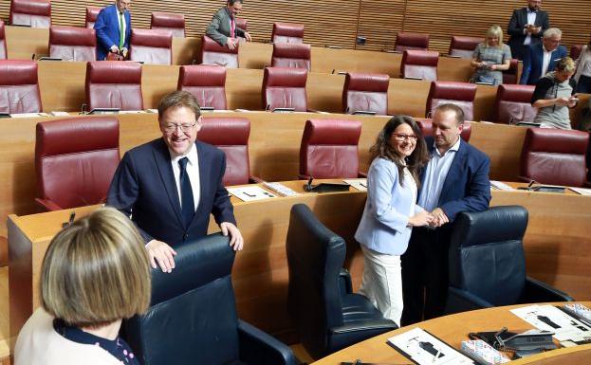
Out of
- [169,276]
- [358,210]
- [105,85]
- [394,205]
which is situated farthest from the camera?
[105,85]

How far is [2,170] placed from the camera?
2844 mm

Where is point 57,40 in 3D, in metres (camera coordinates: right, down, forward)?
(-1.97, -1.18, 4.70)

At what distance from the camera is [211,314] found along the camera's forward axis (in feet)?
5.77

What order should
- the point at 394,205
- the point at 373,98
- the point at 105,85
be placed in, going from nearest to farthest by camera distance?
1. the point at 394,205
2. the point at 105,85
3. the point at 373,98

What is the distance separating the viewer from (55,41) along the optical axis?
15.4ft

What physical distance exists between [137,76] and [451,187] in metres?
2.39

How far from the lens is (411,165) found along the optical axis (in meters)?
2.45

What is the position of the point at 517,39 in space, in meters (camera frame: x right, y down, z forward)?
(2.41, -1.56, 6.16)

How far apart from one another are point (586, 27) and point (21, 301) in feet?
24.9

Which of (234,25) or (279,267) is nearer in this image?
(279,267)

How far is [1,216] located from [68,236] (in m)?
2.21

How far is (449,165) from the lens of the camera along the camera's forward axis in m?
2.59

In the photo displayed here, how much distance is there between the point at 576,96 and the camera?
4.48 metres

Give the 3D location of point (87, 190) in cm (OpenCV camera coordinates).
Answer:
(-99, 4, 271)

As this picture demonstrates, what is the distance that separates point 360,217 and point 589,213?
4.30 ft

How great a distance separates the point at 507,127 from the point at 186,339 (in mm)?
3312

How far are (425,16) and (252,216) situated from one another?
20.6 ft

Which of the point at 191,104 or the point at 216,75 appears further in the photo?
the point at 216,75

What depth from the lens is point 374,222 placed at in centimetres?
227

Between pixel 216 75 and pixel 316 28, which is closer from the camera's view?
pixel 216 75

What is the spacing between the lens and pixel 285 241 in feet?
8.68

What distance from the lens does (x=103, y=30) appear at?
4871mm
